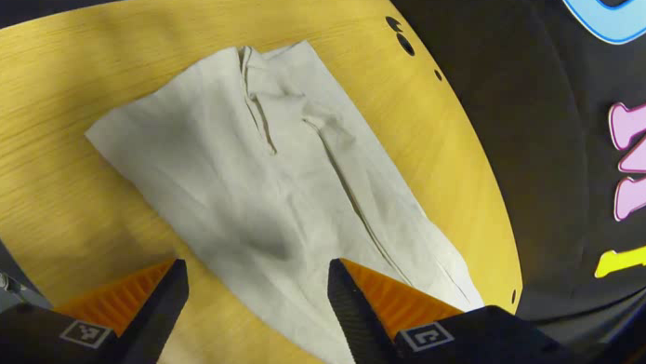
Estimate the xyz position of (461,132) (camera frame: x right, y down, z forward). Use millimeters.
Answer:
(299, -103, 579)

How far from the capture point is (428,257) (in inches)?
12.61

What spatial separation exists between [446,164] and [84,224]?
474 mm

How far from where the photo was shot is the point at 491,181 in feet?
2.183

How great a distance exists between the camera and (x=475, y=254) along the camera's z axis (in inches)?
18.81

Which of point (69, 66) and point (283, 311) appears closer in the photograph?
point (69, 66)

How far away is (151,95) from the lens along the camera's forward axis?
152mm

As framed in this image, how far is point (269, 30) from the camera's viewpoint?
248mm

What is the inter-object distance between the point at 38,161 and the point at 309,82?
232mm

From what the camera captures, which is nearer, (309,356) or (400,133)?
(309,356)

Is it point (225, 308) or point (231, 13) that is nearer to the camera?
point (225, 308)

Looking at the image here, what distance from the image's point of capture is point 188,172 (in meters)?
0.160

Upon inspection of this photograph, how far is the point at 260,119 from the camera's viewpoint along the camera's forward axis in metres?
0.205

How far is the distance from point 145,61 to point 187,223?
12.4cm

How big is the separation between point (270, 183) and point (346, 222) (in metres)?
0.079

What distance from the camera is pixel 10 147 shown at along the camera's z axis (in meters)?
0.087

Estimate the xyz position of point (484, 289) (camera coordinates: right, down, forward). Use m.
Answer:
(0.331, 0.253, 0.499)
